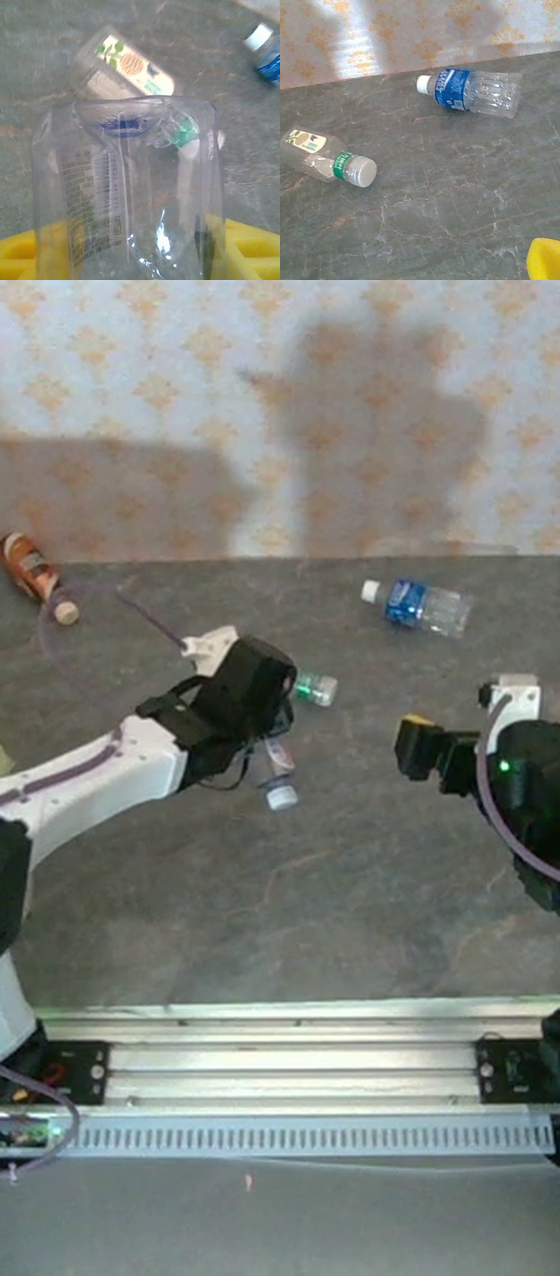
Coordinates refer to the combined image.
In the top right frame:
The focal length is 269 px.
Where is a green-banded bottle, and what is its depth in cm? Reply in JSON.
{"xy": [325, 158], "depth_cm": 37.4}
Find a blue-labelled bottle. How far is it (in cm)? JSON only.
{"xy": [473, 90], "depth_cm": 38.6}
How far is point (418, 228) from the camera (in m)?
0.324
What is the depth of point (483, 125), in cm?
40.7
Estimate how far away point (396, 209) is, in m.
0.349
